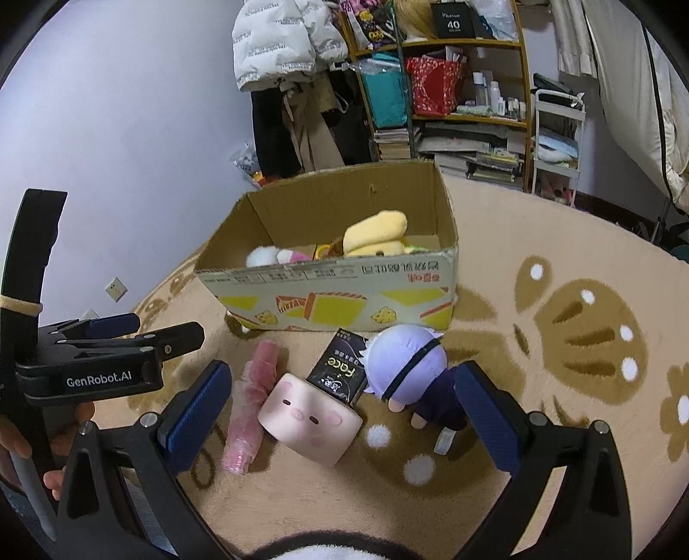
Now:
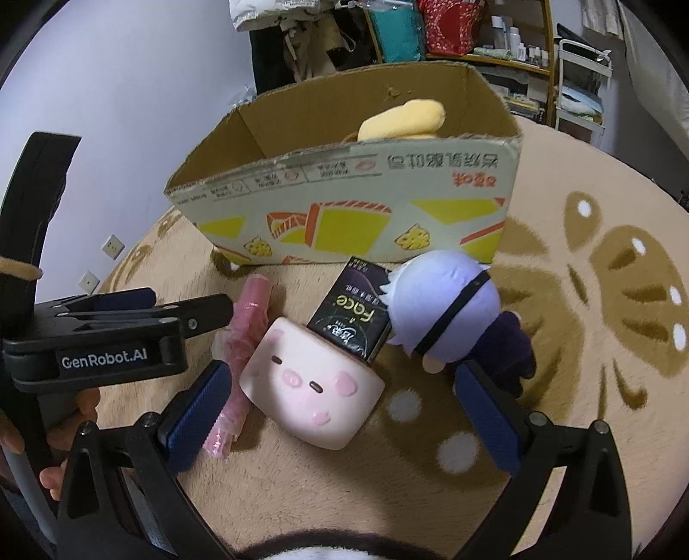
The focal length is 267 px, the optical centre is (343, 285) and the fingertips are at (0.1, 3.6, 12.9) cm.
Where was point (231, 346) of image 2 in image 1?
[250, 392]
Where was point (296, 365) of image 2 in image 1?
[299, 405]
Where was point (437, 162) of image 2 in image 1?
[395, 269]
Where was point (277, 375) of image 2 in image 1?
[286, 412]
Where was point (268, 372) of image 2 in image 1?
[279, 410]
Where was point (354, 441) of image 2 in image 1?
[342, 461]
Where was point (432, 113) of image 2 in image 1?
[397, 224]
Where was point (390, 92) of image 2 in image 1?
[372, 188]
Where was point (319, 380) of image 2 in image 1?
[315, 415]
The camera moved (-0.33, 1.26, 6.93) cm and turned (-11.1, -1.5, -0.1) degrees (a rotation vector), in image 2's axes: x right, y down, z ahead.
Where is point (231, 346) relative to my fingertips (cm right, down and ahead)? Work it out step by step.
In image 1: (250, 392)
Lens distortion: too large to triangulate
Estimated depth ~ 16.6 cm
Right of the camera ~ -7.6 cm
Down from the camera ~ 4.1 cm
Offset = (right, down, depth) - fingertips = (-7.6, 4.1, 16.6) - (0.1, 3.6, 12.9) = (-7.7, 0.5, 3.7) cm
Between the fingers? no
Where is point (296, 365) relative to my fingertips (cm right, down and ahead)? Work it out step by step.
In image 1: (299, 405)
Lens distortion: too large to triangulate
Estimated depth ~ 13.0 cm
Right of the camera ~ -2.4 cm
Down from the camera ~ 4.1 cm
Offset = (right, down, depth) - fingertips = (-2.4, 4.1, 13.0) - (0.1, 3.6, 12.9) = (-2.5, 0.5, 0.1) cm
Between the fingers? maybe
